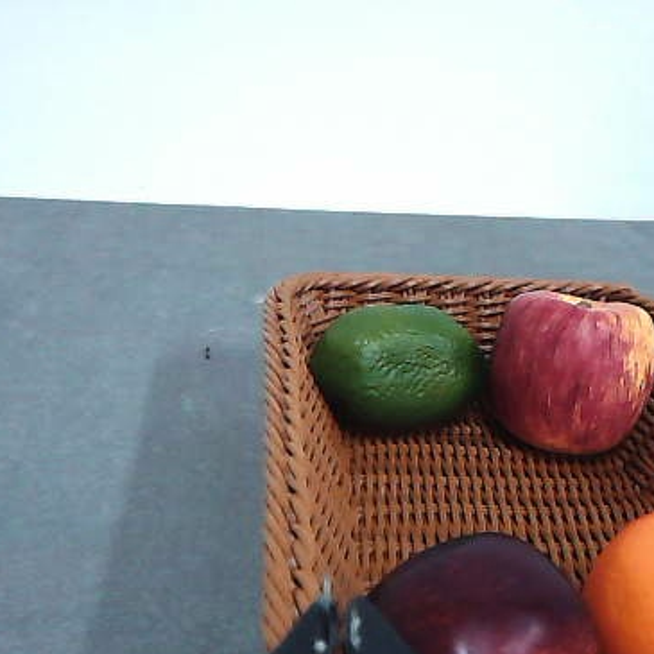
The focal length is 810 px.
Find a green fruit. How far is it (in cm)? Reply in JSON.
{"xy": [393, 366], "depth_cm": 35.4}
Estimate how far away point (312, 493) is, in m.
0.265
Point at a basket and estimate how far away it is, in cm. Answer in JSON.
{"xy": [353, 500], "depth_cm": 33.6}
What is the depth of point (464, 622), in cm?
20.4
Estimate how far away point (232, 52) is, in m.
0.650
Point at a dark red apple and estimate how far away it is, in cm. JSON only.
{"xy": [490, 613], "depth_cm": 20.5}
